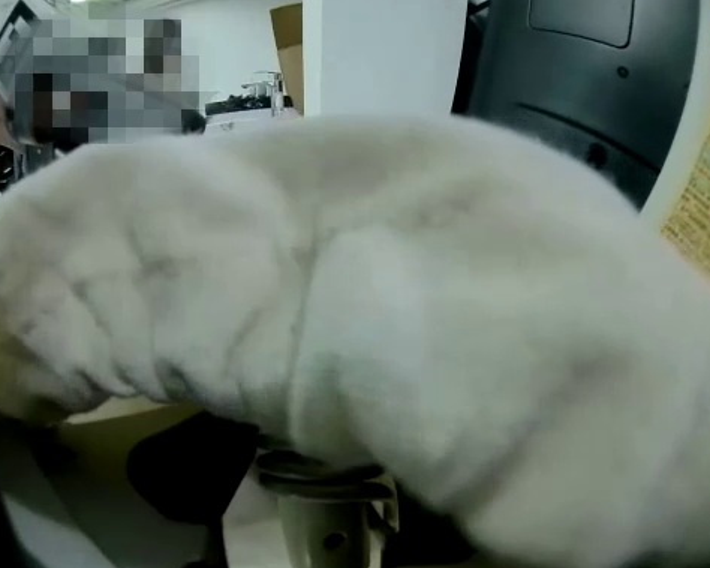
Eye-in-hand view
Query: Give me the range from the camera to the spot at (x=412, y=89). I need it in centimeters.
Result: Approx. 31.1 centimeters.
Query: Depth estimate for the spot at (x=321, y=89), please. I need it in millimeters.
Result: Approx. 278 millimeters.
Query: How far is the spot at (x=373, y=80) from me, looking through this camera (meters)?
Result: Approx. 0.286 meters.
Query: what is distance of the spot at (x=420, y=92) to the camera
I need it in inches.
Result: Approx. 12.5 inches.
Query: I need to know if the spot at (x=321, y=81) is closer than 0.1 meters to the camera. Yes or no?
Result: No.
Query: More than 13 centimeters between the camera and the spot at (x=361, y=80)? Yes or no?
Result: Yes.
